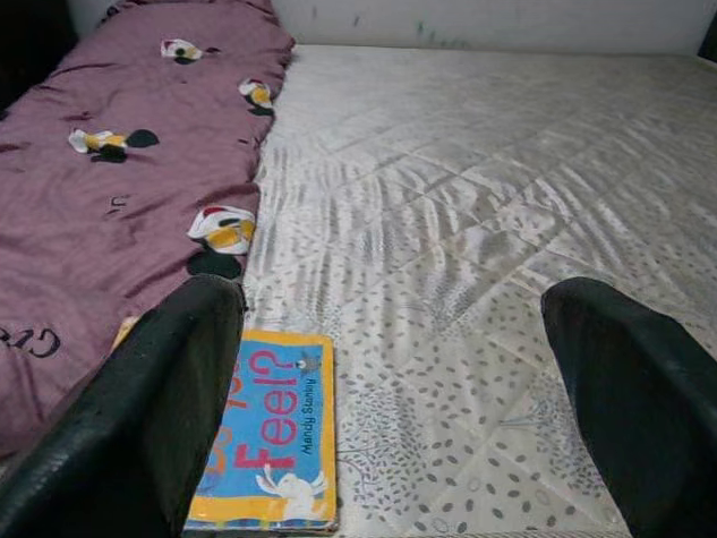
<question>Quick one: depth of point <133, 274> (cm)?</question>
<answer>48</answer>
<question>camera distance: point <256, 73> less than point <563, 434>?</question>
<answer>Nope.</answer>
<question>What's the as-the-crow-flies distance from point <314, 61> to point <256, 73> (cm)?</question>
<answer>24</answer>
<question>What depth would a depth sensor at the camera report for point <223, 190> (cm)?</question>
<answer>62</answer>
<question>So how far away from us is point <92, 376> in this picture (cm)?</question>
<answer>6</answer>
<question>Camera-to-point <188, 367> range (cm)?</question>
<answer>7</answer>
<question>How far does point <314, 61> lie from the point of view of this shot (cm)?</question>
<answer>118</answer>
